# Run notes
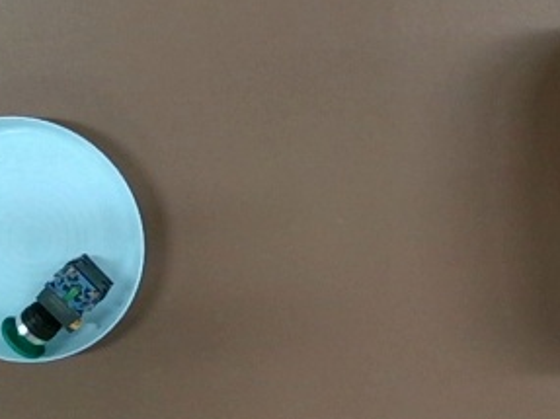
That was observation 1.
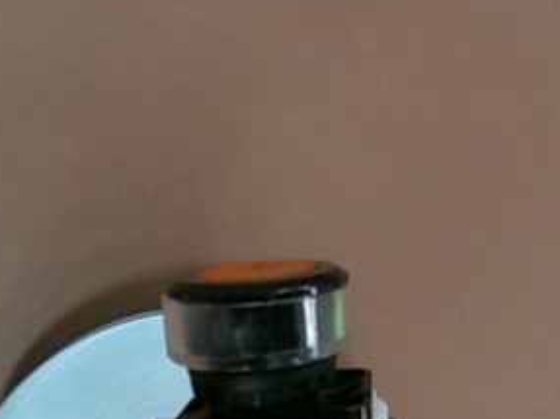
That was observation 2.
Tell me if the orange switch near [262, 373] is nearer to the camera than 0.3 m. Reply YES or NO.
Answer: YES
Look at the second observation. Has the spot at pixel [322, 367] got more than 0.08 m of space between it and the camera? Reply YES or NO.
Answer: YES
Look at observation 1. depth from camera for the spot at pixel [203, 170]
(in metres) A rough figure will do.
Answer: 0.56 m
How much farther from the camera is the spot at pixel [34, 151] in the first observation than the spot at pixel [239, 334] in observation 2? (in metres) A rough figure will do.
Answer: 0.43 m
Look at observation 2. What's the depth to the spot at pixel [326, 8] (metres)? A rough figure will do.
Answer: 0.34 m
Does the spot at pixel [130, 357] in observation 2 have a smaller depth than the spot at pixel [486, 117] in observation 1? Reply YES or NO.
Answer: YES
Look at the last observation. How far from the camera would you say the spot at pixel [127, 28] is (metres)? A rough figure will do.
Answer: 0.32 m
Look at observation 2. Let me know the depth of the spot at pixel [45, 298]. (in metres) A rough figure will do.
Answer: 0.36 m
